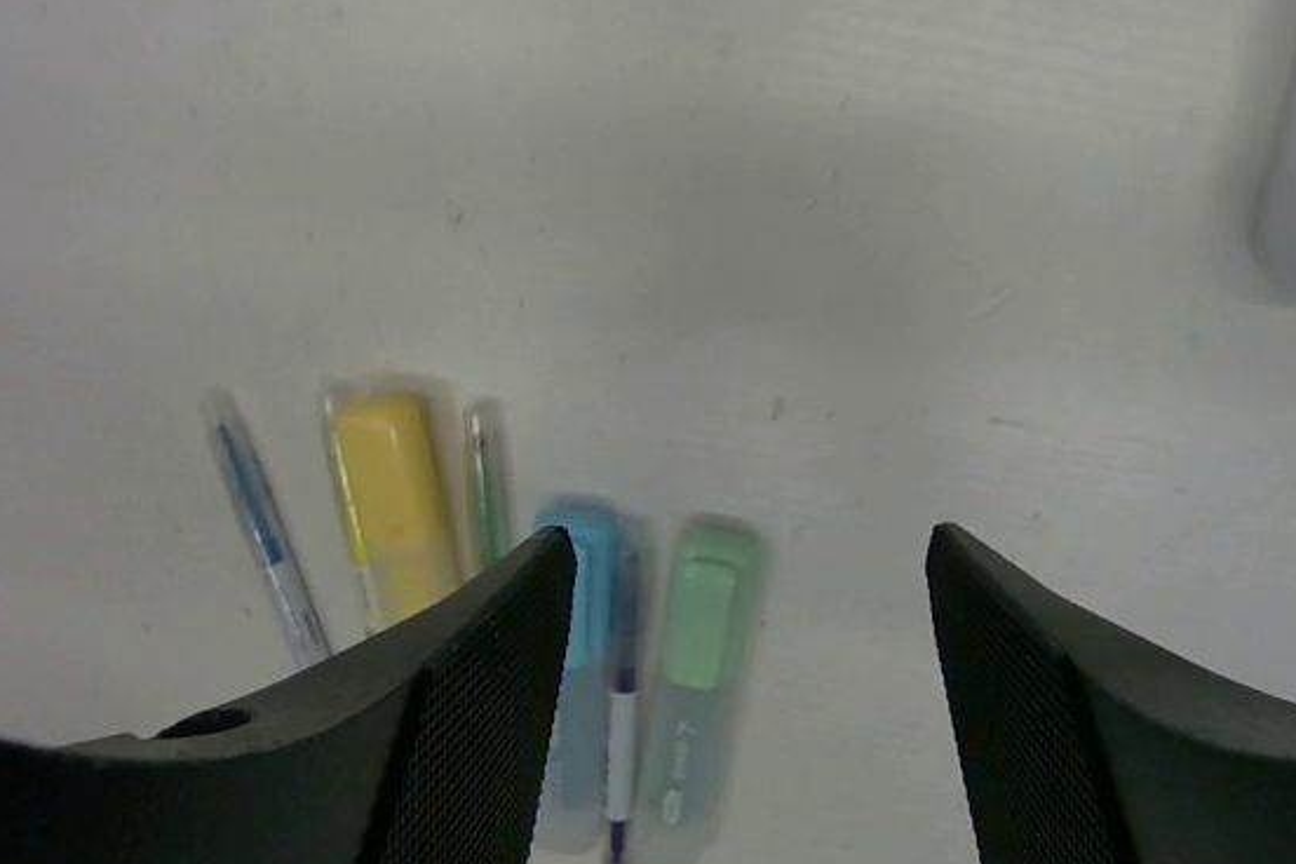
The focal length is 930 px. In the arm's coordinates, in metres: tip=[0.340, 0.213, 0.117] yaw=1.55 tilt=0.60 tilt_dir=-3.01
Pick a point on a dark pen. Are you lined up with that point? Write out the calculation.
Dark pen: pixel (621, 754)
Spot straight below the gripper: (797, 371)
Gap right in the image ≈ -0.055 m
Gap up in the image ≈ -0.127 m
Image right, in the arm's axes = (cos(yaw), sin(yaw)) = (cos(1.55), sin(1.55)) = (0.021, 1.000)
Image up, in the arm's axes = (-sin(yaw), cos(yaw)) = (-1.000, 0.021)
Move = gap right × image right + gap up × image up = -0.055 × (0.021, 1.000) + (-0.127) × (-1.000, 0.021) = (0.126, -0.058) m
New position = tip + move = (0.340, 0.213) + (0.126, -0.058) = (0.466, 0.155) m
Length of the move = √(0.126² + (-0.058)²) = 0.139 m
Lined up (within 0.02 m)? 0.139 ≥ 0.02, so no
